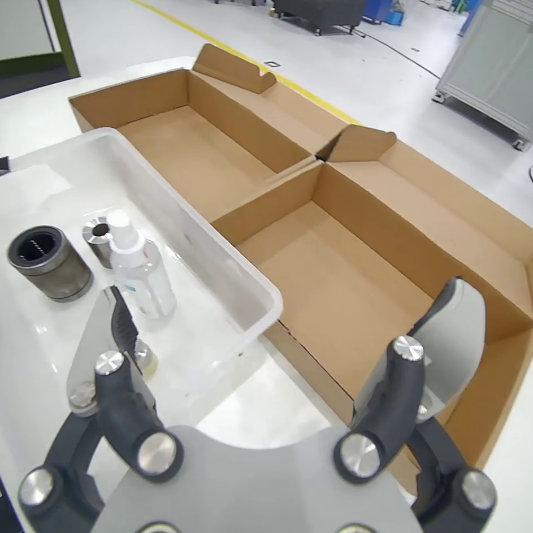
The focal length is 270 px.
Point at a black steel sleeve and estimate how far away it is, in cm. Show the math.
Location: (51, 260)
Endpoints: (21, 233), (85, 293)
Size in pixels = sqrt((85 - 21)^2 + (293 - 233)^2) = 88 px
Real size: about 8.3 cm
Distance = focal length * real size / size in pixels = 270 * 8.3 / 88 = 25.5 cm
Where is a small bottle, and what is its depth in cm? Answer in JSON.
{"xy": [141, 269], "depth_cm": 21.6}
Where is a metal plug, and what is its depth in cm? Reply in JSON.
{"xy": [99, 236], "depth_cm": 28.6}
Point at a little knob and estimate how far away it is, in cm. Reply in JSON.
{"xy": [146, 362], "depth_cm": 25.4}
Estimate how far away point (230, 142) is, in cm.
47.4
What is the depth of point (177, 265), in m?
0.33
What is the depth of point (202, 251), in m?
0.28
